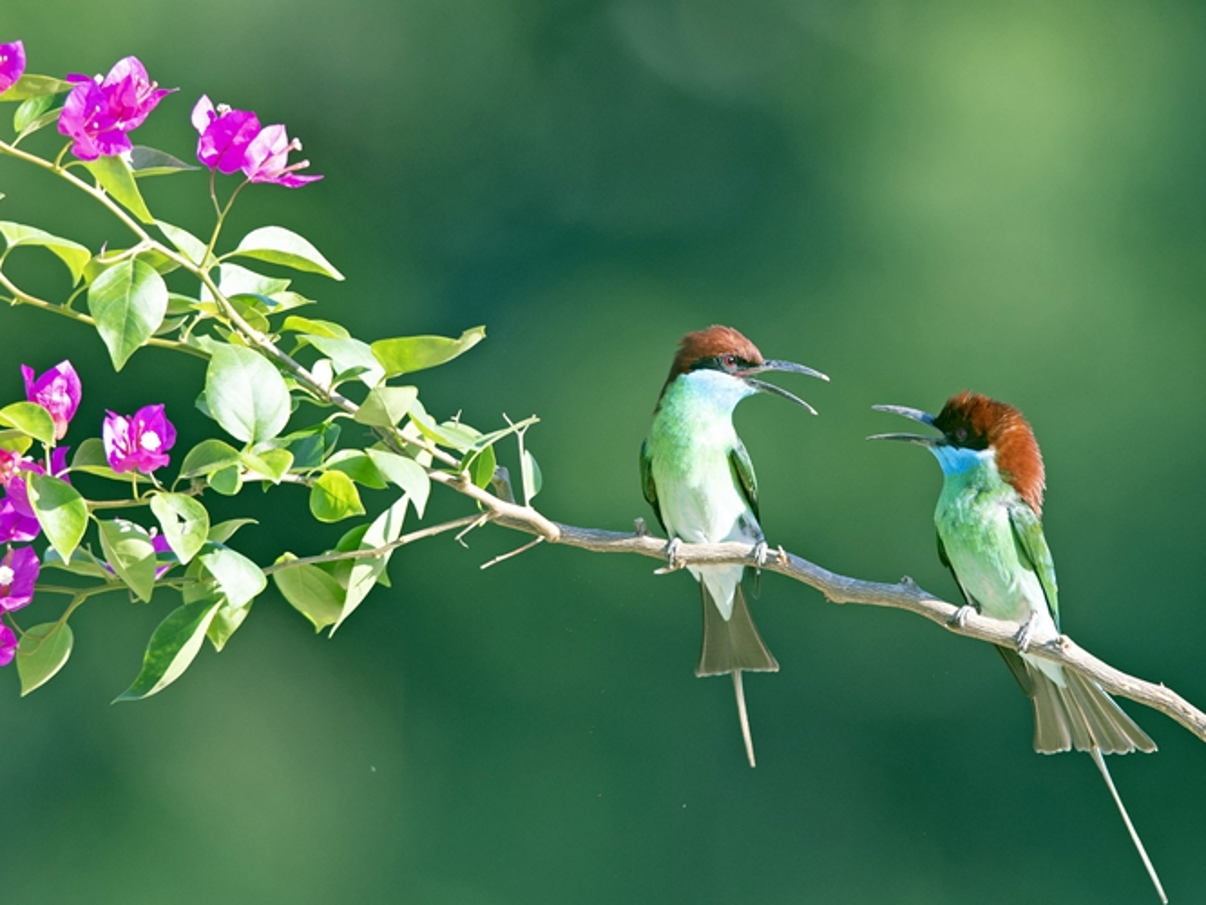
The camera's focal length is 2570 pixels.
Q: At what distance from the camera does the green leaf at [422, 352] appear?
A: About 43.7 in
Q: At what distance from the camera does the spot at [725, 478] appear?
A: About 59.7 in
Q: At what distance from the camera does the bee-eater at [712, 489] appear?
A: About 59.6 in
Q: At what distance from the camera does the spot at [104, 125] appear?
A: About 41.2 in
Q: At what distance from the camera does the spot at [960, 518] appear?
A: About 53.0 in
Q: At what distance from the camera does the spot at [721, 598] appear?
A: About 57.1 in
